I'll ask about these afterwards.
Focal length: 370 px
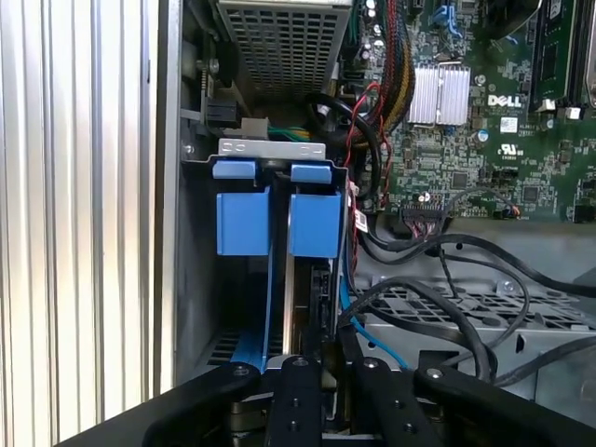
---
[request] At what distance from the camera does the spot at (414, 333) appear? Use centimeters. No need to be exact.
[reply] ~21 centimeters
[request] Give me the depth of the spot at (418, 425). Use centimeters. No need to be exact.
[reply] ~7 centimeters
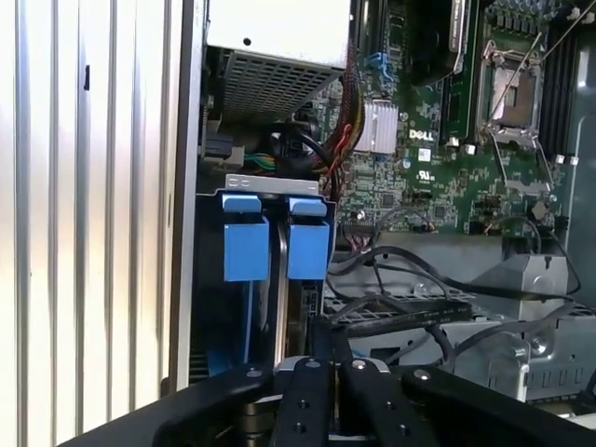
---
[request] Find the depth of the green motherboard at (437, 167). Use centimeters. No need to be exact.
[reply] ~35 centimeters
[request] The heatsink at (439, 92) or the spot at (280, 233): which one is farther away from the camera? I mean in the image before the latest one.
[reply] the heatsink at (439, 92)
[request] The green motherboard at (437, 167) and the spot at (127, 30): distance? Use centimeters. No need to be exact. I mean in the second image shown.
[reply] ~29 centimeters
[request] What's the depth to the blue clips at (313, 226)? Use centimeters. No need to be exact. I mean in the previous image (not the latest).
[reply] ~15 centimeters
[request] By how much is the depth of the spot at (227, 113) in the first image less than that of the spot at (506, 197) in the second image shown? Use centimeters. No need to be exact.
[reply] 22 centimeters
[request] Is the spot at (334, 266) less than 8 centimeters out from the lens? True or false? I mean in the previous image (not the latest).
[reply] false
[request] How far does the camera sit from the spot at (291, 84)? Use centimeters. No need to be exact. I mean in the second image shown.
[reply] ~19 centimeters
